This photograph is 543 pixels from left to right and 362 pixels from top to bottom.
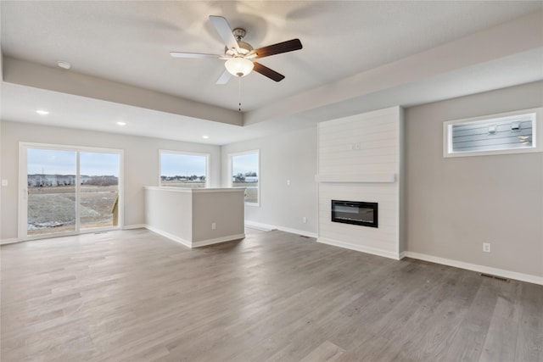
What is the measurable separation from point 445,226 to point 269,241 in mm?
3100

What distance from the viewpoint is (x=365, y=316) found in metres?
2.31

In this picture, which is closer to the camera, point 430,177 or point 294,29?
point 294,29

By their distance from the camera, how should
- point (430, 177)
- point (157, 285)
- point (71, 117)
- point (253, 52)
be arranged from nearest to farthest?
point (253, 52), point (157, 285), point (430, 177), point (71, 117)

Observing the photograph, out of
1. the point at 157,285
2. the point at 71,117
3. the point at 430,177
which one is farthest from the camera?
the point at 71,117

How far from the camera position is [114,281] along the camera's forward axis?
3055mm

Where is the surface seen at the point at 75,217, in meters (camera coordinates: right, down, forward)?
(-4.58, 0.85, 5.74)

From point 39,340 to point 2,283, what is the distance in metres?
1.75

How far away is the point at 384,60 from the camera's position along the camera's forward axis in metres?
3.14

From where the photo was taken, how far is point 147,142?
6828mm

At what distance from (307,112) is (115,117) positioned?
365 cm

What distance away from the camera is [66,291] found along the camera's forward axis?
2.80m

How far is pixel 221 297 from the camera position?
2672 millimetres

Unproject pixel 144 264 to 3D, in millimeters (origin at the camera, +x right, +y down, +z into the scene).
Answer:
(-1928, 1264, 3725)

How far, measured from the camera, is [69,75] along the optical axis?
3.39 metres

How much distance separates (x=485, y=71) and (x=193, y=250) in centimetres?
489

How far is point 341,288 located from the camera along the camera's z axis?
9.52ft

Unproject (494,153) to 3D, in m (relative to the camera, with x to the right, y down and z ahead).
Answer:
(3.06, -0.37, 3.36)

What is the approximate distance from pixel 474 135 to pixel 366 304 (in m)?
2.97

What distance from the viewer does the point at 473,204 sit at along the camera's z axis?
139 inches

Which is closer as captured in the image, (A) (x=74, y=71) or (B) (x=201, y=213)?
(A) (x=74, y=71)

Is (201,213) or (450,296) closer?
(450,296)

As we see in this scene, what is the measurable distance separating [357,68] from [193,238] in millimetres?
3973
